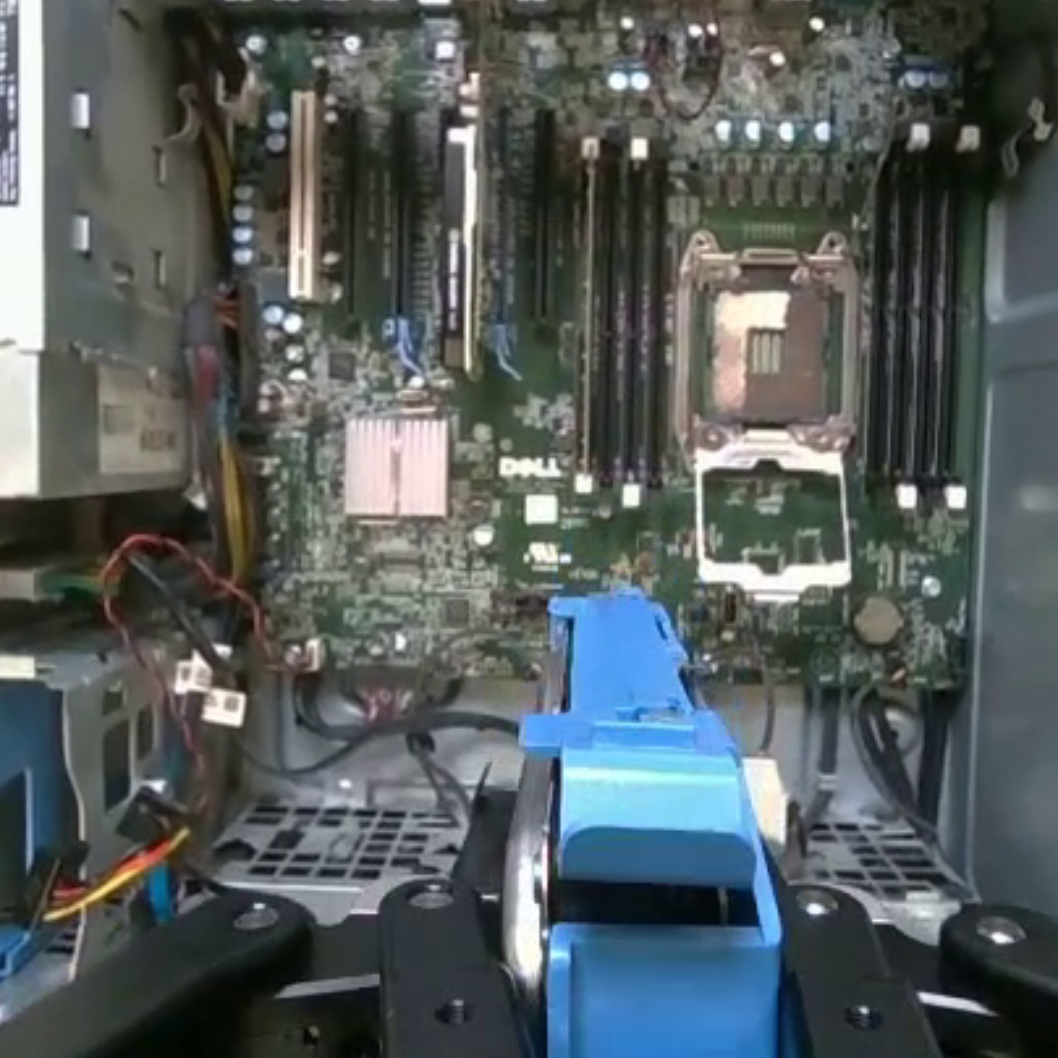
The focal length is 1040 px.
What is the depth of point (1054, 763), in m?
0.370
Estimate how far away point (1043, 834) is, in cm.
37.6
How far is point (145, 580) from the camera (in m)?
0.384
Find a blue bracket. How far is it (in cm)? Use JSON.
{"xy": [663, 1009], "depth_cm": 10.1}
